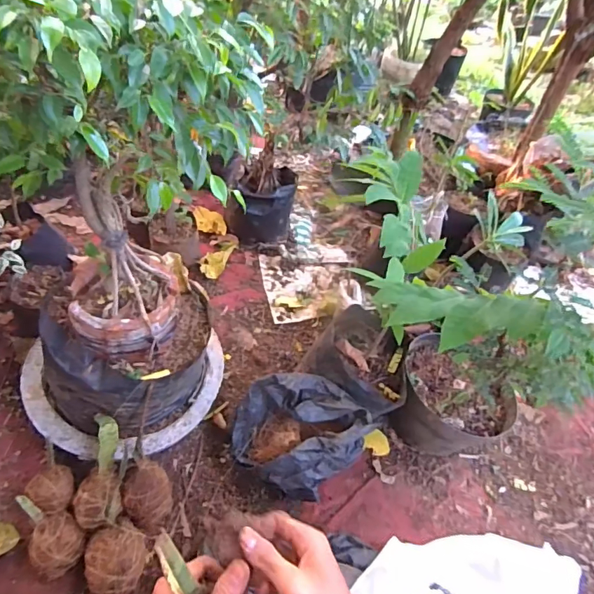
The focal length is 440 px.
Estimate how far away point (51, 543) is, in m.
0.663
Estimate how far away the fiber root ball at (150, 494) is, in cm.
73.8
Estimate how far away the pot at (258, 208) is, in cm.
126.3
